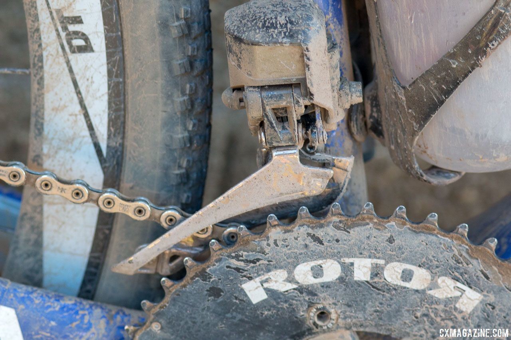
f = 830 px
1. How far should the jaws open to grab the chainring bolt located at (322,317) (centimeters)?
About 1.2 centimeters
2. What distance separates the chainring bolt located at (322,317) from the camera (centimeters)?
About 33.6 centimeters
